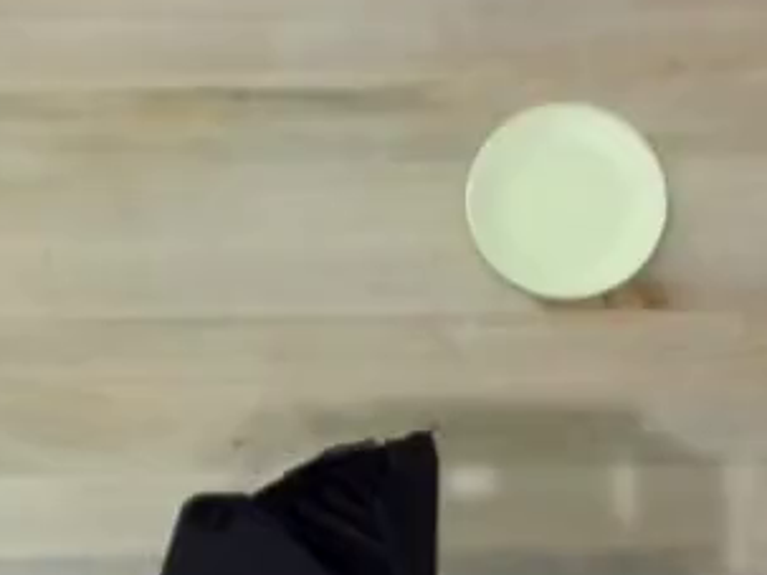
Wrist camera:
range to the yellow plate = 535 mm.
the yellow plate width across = 115 mm.
